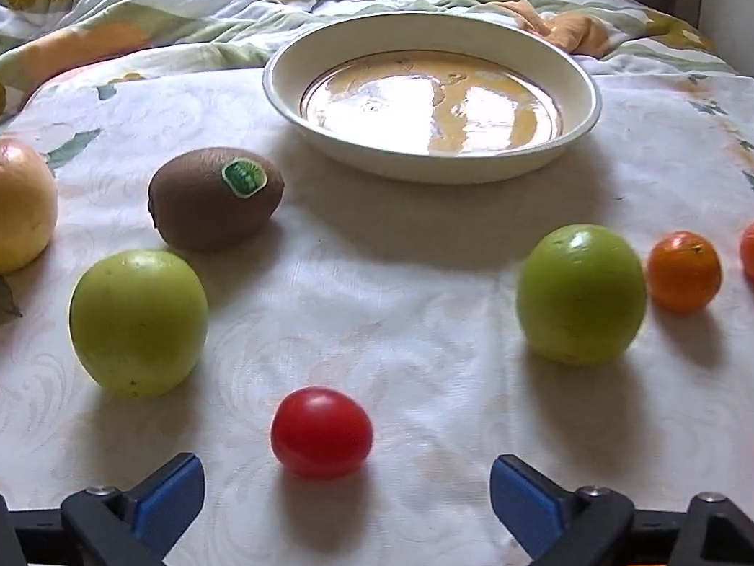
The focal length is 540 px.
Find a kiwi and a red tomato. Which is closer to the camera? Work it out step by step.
Kiwi: at (217, 200), depth ≈ 22.2 cm
Red tomato: at (323, 431), depth ≈ 16.5 cm
Comparison: 16.5 < 22.2
Closer: red tomato
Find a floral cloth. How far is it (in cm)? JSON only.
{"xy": [410, 352], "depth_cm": 20.7}
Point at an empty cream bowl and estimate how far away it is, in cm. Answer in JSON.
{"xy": [433, 97], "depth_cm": 31.3}
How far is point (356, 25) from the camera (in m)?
0.34
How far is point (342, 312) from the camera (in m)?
0.22
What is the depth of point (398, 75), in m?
0.33
